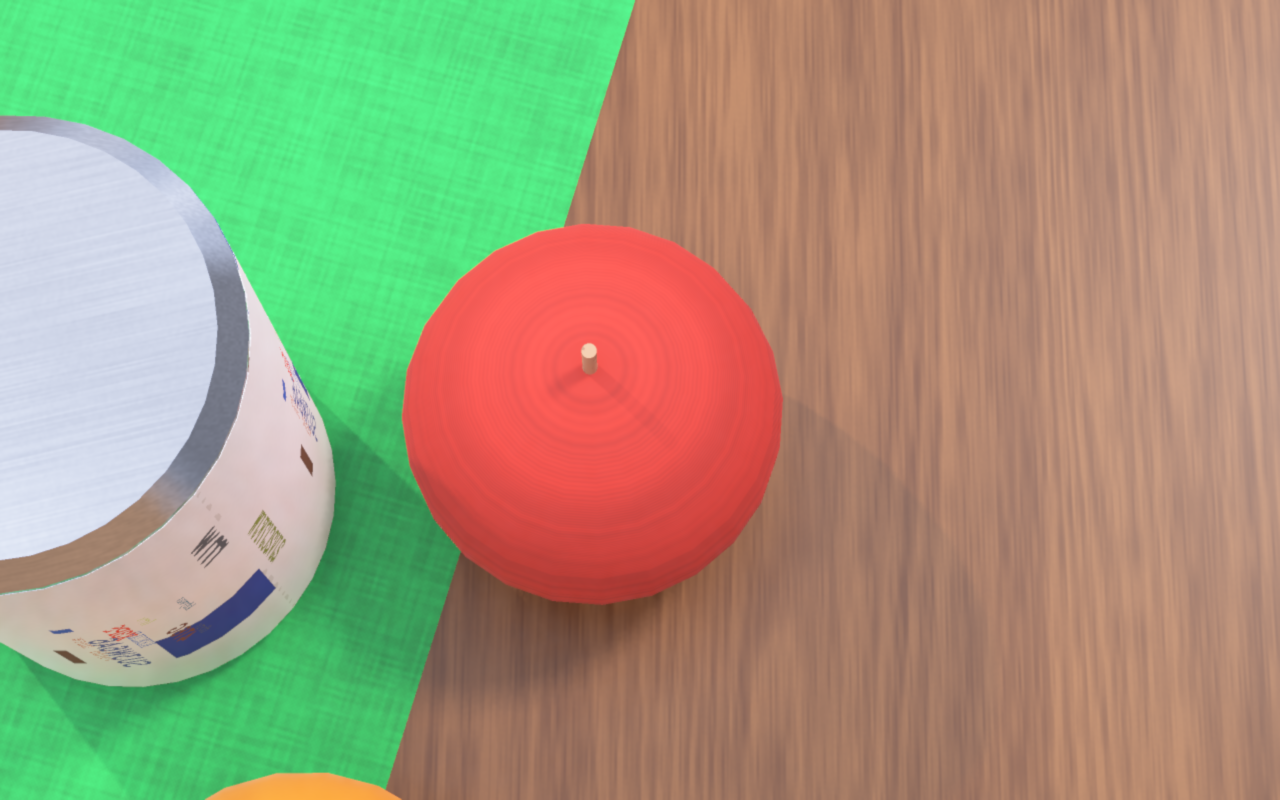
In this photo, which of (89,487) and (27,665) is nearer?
(89,487)

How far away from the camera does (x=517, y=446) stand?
0.380 metres

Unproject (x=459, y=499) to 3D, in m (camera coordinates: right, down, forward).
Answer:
(-0.031, 0.017, 0.389)

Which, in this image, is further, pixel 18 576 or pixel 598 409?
pixel 598 409

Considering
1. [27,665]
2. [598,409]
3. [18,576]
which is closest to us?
[18,576]

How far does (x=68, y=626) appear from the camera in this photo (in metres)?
0.357

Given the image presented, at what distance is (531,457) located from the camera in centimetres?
37.9

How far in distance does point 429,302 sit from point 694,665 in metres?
0.089

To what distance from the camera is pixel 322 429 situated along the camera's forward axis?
0.426 m

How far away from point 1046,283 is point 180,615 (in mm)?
184

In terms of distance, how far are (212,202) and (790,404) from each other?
0.403 ft

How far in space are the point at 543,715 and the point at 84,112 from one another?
154 millimetres

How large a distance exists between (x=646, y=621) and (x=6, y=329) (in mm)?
148

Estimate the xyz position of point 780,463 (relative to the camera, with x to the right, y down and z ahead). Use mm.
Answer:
(27, 12, 441)

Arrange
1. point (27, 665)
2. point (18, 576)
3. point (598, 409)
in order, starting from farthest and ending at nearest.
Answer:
point (27, 665), point (598, 409), point (18, 576)

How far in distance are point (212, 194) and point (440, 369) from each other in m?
0.090

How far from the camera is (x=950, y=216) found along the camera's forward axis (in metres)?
0.454

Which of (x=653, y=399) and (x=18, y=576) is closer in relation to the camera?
(x=18, y=576)

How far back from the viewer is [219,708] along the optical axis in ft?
1.403

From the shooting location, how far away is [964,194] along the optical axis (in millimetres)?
455

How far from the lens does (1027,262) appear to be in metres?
0.451

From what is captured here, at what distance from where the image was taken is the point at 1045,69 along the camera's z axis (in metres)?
0.462

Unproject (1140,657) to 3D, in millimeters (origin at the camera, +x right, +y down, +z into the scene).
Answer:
(96, 49, 431)
